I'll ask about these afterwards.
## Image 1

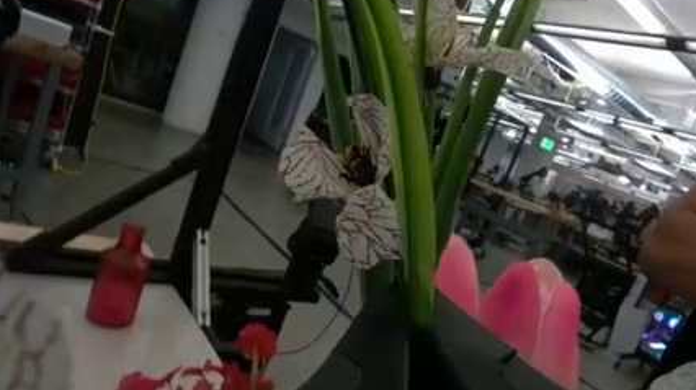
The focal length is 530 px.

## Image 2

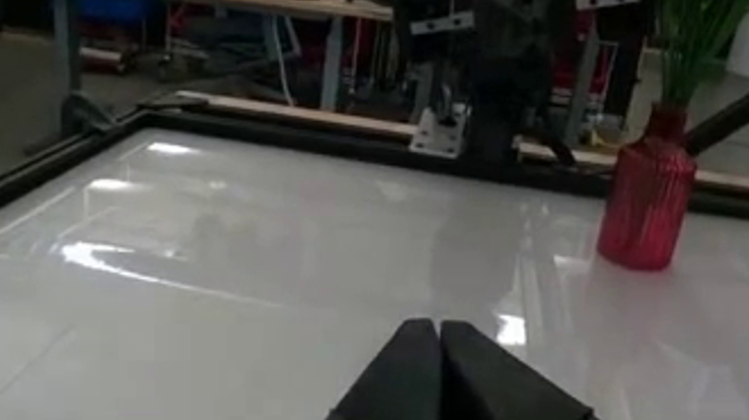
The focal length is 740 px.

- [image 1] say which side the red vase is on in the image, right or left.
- Left.
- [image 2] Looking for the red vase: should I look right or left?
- Right.
